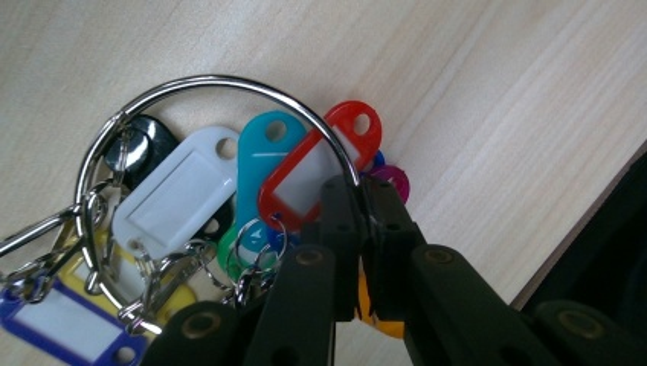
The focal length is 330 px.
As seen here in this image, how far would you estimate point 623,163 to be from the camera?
134 millimetres

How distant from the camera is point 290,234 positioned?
9.1cm

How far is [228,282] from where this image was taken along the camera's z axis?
104 mm

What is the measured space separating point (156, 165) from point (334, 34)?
7.0 centimetres

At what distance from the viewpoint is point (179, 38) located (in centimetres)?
9.9

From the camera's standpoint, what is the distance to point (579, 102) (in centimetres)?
12.5

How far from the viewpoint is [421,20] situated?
109mm

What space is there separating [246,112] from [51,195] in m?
0.07

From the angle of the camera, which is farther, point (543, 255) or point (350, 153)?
point (543, 255)

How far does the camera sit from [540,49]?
11.8 cm

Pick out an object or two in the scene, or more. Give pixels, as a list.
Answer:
- big key ring (217, 81)

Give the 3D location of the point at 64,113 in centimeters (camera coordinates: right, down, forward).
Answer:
(-7.8, -2.1, 9.9)

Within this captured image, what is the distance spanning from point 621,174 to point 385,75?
0.376ft

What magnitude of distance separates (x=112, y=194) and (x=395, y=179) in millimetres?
91

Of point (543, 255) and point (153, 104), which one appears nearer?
point (153, 104)

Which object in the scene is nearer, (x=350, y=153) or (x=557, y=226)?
(x=350, y=153)

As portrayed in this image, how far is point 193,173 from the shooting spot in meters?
0.10

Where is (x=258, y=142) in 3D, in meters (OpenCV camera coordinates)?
(-0.017, -0.011, 0.086)
